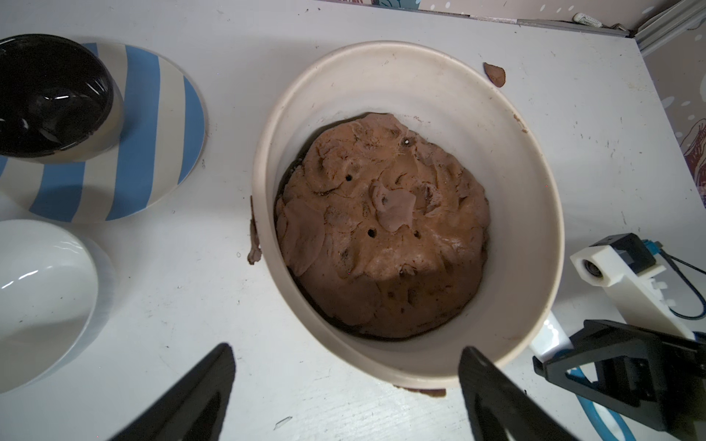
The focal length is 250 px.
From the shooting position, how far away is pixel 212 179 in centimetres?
29.1

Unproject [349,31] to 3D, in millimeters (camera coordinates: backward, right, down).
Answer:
(-384, 1, -267)

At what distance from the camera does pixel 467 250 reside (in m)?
0.211

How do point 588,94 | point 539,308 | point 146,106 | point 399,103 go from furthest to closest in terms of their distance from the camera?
point 588,94, point 146,106, point 399,103, point 539,308

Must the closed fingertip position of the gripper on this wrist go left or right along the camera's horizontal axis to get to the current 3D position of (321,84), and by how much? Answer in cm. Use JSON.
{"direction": "left", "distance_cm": 1.9}

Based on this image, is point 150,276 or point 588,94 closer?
point 150,276

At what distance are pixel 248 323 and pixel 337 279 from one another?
14.2 centimetres

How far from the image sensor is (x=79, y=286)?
0.235m

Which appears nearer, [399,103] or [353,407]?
[399,103]

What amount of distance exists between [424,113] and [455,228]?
101 millimetres

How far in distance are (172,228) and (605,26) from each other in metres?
0.942

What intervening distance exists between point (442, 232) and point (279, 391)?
224 millimetres

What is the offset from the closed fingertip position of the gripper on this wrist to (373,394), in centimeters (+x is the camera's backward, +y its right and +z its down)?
(-18.1, 2.8, 13.6)

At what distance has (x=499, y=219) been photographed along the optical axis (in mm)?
215

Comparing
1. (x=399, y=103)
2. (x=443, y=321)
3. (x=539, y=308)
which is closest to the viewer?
(x=539, y=308)

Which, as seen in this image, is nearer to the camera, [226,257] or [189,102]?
[226,257]

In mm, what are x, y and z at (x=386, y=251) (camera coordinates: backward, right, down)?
(-196, 30, 26)

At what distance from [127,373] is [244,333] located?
10.6 centimetres

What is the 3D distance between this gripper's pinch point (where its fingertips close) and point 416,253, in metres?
0.120

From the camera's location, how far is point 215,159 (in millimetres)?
296

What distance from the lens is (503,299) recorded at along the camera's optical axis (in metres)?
0.181

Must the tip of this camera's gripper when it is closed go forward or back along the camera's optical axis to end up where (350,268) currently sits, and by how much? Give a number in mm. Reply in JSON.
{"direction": "forward", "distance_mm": 97}

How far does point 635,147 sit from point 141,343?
81.4 cm

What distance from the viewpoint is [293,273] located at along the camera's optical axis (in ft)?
0.604

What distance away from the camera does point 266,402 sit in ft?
0.832

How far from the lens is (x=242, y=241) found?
282 millimetres

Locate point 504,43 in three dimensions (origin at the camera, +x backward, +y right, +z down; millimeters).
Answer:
(-454, 287, -296)
